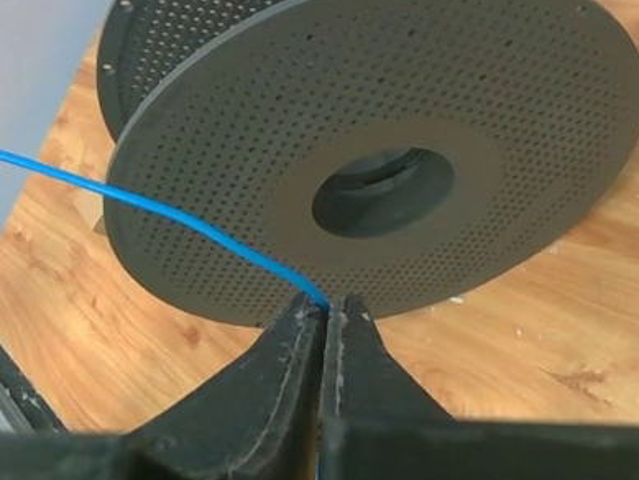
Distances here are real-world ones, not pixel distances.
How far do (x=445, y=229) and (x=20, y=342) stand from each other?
0.467 m

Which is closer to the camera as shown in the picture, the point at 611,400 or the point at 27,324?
the point at 611,400

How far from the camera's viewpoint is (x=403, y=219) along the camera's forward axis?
28.2 cm

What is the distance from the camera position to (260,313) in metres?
0.299

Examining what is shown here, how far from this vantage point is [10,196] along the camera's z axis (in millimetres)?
750

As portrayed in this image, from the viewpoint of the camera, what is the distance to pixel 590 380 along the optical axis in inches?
11.47

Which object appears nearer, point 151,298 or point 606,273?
point 606,273

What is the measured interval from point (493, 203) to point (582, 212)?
48mm

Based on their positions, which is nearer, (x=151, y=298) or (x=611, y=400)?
(x=611, y=400)

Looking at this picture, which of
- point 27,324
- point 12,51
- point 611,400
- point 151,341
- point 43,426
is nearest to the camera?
point 611,400

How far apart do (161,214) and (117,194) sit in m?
0.019

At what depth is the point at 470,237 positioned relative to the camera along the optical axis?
0.298 metres

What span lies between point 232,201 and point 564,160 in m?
0.125

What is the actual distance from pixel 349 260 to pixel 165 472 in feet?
0.828

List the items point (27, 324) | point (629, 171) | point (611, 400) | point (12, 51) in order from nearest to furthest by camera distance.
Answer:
1. point (611, 400)
2. point (629, 171)
3. point (27, 324)
4. point (12, 51)

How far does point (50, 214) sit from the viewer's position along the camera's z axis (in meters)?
0.658

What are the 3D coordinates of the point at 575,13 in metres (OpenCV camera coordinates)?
(0.075, -0.066, 0.202)

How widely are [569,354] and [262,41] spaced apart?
19.6cm

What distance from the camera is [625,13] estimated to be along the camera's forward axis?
13.01 inches

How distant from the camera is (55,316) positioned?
596 millimetres

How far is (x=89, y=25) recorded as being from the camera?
0.742 metres

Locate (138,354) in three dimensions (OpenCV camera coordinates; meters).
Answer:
(-0.127, 0.080, 0.504)

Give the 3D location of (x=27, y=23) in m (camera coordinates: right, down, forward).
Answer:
(-0.290, -0.215, 0.705)
